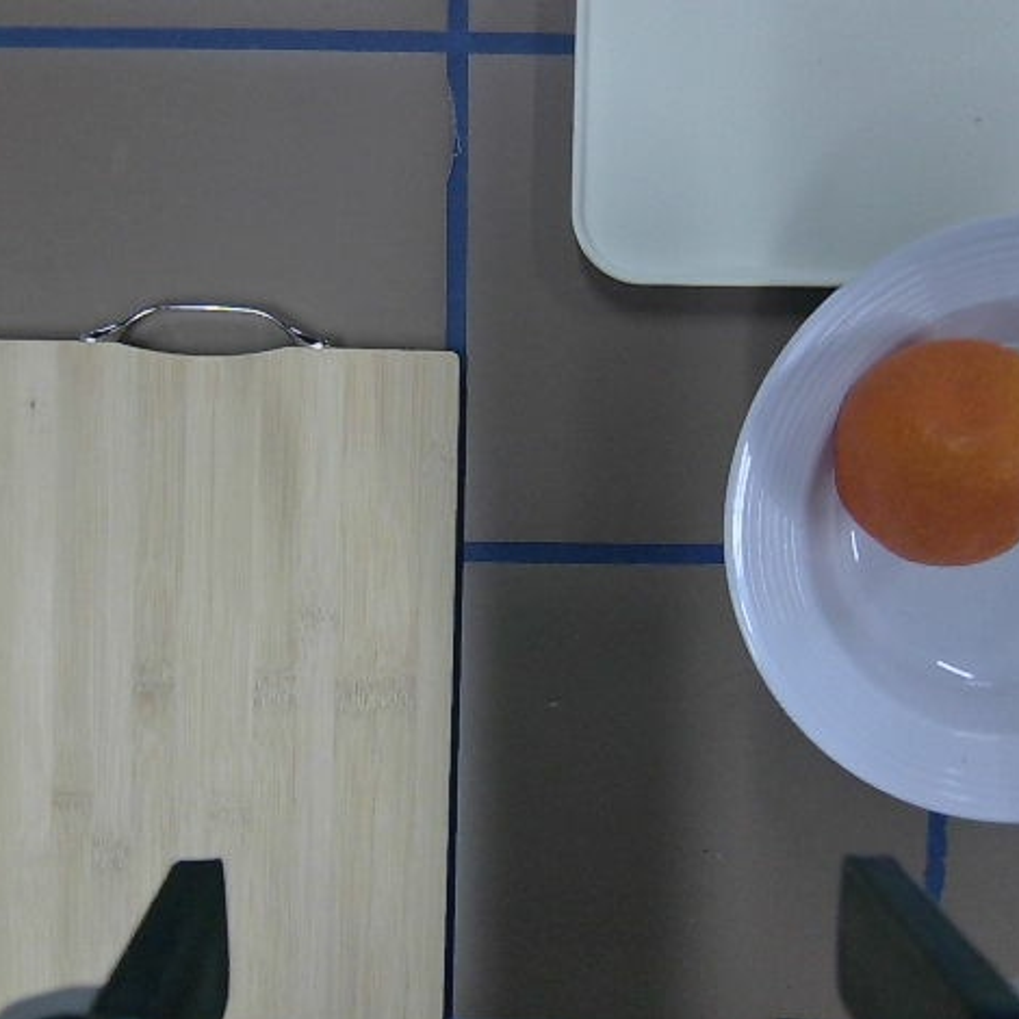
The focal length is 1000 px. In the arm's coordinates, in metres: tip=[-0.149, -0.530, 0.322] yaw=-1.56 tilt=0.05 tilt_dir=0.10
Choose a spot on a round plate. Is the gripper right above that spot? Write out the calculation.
Round plate: at (968, 688)
Going straight down, the gripper lands at: (475, 603)
Offset right in the picture ≈ 0.234 m
Offset up in the picture ≈ -0.042 m
Picture right, in the arm's axes = (cos(yaw), sin(yaw)) = (cos(-1.56), sin(-1.56)) = (0.011, -1.000)
Picture up, in the arm's axes = (-sin(yaw), cos(yaw)) = (1.000, 0.011)
Move = offset right * picture right + offset up * picture up = 0.234 * (0.011, -1.000) + (-0.042) * (1.000, 0.011) = (-0.039, -0.234) m
Goal = tip + move = (-0.149, -0.530) + (-0.039, -0.234) = (-0.188, -0.764) m
Length of the move = sqrt((-0.039)^2 + (-0.234)^2) = 0.237 m
Lined up (within 0.02 m)? 0.237 >= 0.02, so no
